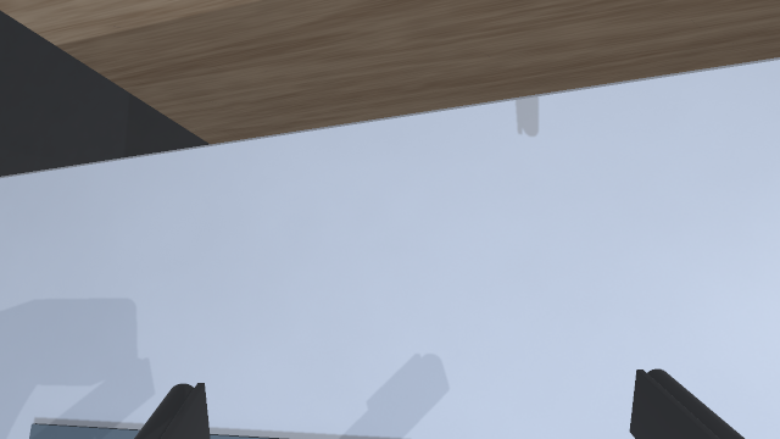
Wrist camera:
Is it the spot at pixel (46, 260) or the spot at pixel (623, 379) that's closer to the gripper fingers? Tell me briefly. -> The spot at pixel (623, 379) is nearer.
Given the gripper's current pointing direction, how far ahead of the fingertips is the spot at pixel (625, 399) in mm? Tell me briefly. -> That'd be 51 mm.
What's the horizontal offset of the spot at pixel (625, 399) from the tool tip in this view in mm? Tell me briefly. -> Should be 75 mm right.
